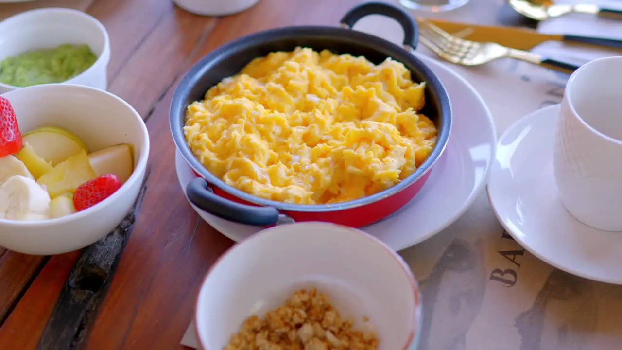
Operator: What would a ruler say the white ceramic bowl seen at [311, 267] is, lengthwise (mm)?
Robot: 111
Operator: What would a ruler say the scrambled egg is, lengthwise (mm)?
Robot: 155
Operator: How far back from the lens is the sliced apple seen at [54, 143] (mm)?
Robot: 510
